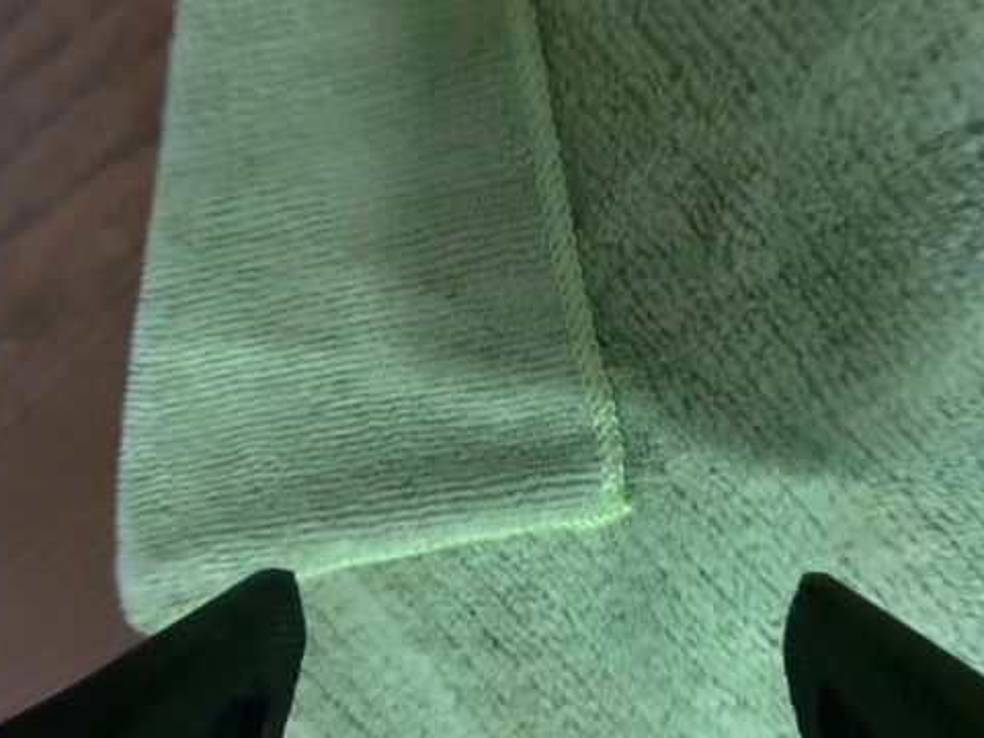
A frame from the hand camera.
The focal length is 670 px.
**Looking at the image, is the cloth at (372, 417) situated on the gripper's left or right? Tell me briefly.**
To line up with the cloth at (372, 417), the gripper must shift left.

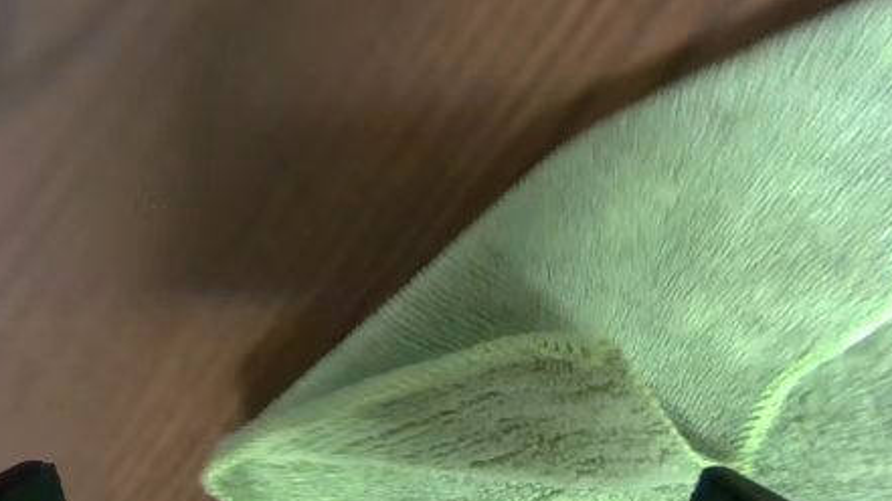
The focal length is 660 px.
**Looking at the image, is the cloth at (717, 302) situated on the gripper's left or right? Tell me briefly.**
To line up with the cloth at (717, 302), the gripper must shift right.

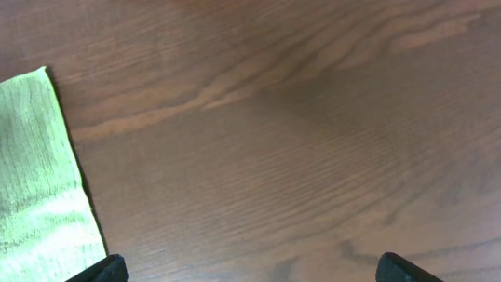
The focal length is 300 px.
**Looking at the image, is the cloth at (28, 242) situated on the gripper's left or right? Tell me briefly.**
To line up with the cloth at (28, 242), the gripper must shift left.

